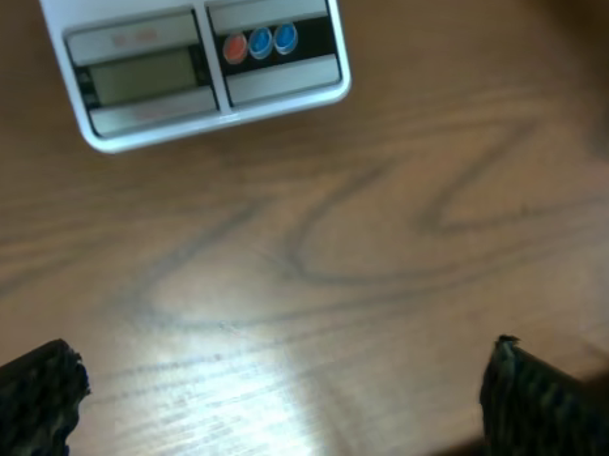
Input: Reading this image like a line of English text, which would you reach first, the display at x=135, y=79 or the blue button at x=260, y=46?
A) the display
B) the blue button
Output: A)
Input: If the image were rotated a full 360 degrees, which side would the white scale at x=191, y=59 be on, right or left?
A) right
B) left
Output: B)
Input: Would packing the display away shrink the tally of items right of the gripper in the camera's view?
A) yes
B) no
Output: B)
